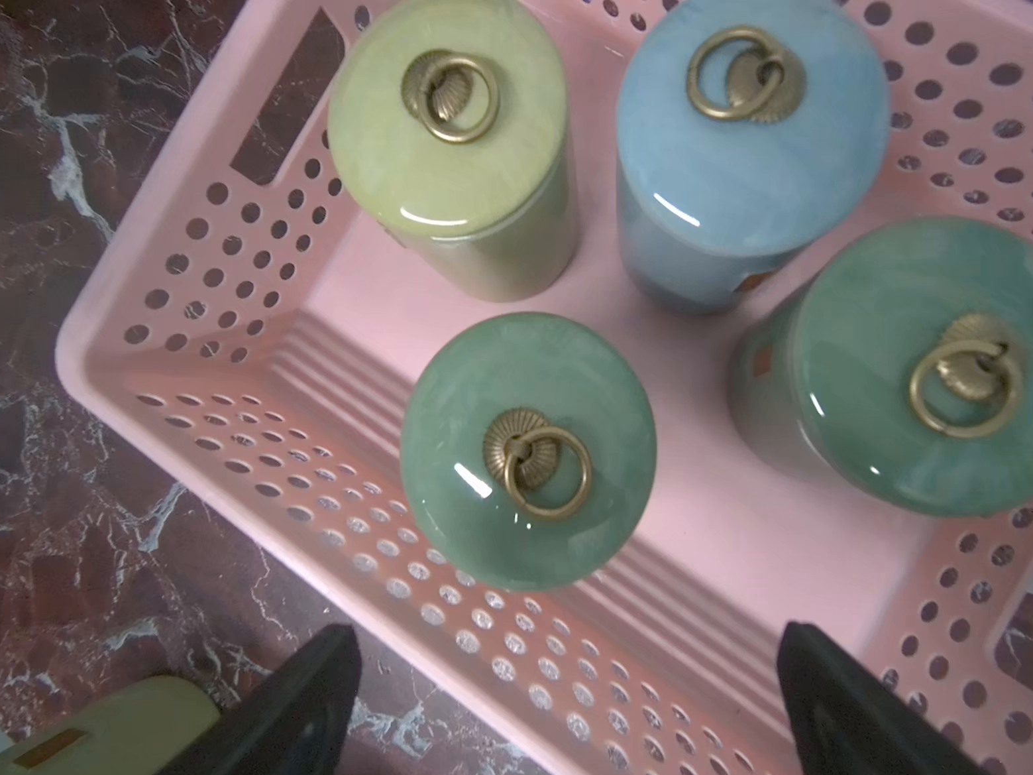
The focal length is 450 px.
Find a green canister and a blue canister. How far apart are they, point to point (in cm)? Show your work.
Green canister: at (919, 376), depth ~ 11.4 cm
Blue canister: at (751, 103), depth ~ 11.9 cm
Difference across the image ~ 7.9 cm
Depth difference = 11.9 - 11.4 = 0.5 cm
Distance = sqrt(difference across the image**2 + depth difference**2) = sqrt(7.9**2 + 0.5**2) = 7.9 cm
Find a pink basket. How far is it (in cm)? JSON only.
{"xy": [619, 672], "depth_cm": 19.3}
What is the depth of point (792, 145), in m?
0.123
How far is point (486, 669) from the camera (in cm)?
14.6
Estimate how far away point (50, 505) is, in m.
0.250
